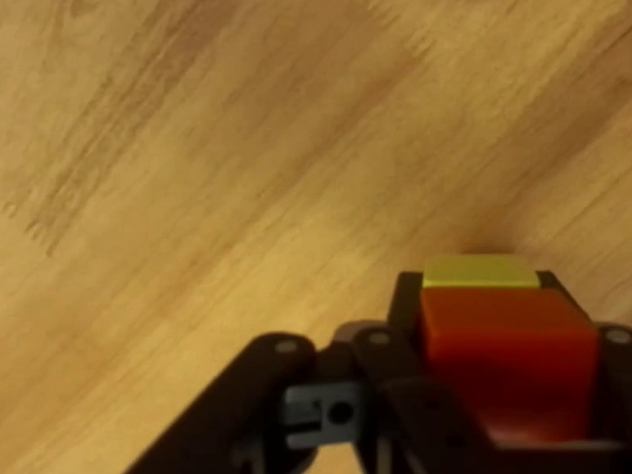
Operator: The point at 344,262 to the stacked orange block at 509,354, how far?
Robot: 78 mm
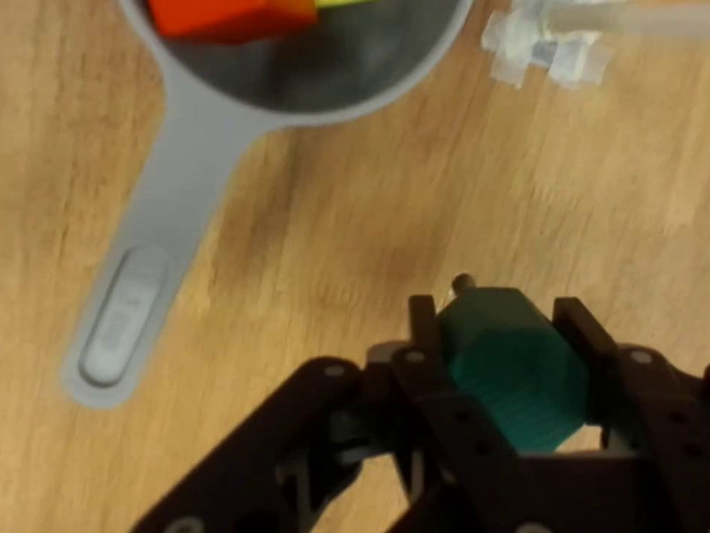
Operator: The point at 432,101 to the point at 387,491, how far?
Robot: 157 mm
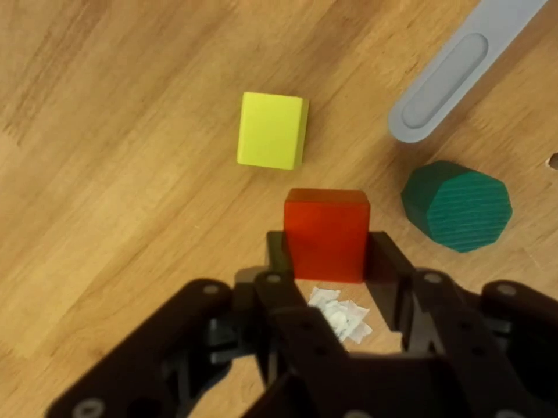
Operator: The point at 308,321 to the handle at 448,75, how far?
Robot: 121 mm
